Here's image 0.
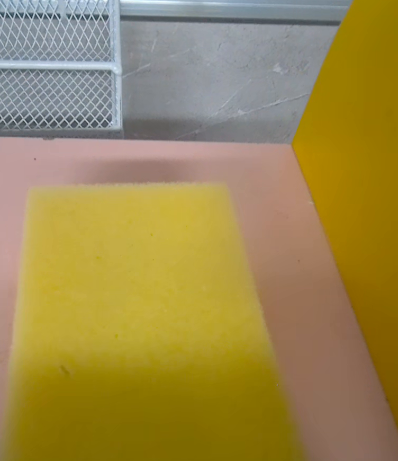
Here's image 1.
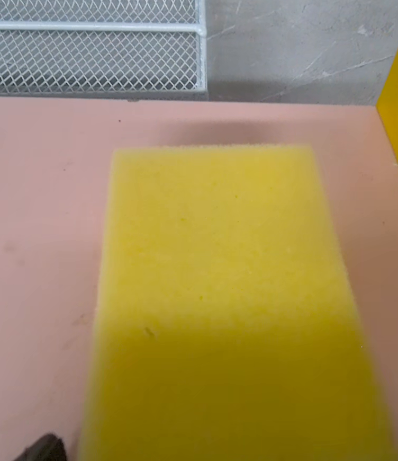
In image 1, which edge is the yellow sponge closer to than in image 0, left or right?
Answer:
Right
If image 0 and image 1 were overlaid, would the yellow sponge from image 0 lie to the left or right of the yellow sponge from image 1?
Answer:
Left
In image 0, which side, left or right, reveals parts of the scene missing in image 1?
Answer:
Right
